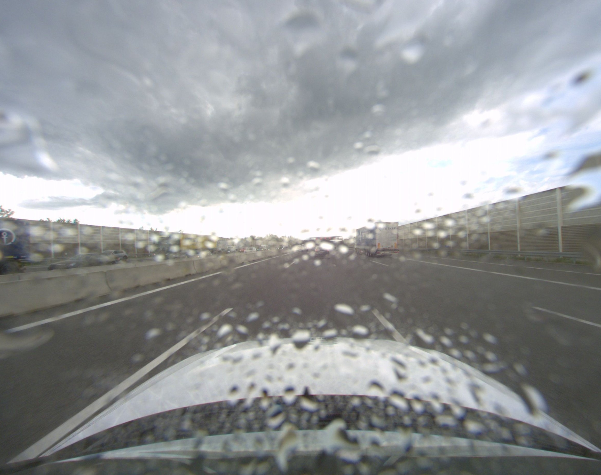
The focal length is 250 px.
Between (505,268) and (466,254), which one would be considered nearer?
(505,268)

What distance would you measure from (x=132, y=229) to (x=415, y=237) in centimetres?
5698

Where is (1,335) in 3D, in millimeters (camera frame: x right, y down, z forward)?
(-5360, 1751, 4766)

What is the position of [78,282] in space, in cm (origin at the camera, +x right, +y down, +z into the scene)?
(-664, 133, 787)

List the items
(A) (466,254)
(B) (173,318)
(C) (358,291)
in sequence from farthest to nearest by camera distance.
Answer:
(A) (466,254)
(C) (358,291)
(B) (173,318)

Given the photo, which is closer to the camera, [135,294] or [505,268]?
[135,294]

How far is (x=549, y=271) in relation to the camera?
11.7 meters

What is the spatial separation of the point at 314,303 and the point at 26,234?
2381 centimetres

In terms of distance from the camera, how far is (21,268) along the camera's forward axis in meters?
18.7

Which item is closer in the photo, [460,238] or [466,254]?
[466,254]

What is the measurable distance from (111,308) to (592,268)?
21.3m

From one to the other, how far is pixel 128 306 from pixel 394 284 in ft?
27.2

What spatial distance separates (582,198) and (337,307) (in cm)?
2272

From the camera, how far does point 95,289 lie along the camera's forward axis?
8305mm

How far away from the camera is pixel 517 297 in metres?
6.50

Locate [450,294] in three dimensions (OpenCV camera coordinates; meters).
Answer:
(4.41, 1.64, 7.08)

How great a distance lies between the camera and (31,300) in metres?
6.54

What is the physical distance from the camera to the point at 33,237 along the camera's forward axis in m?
19.5

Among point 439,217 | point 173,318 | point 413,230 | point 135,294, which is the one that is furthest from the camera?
point 413,230

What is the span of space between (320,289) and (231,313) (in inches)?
140

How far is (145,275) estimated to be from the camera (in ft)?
35.3

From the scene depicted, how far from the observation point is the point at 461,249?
29172mm

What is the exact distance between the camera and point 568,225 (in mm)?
17869
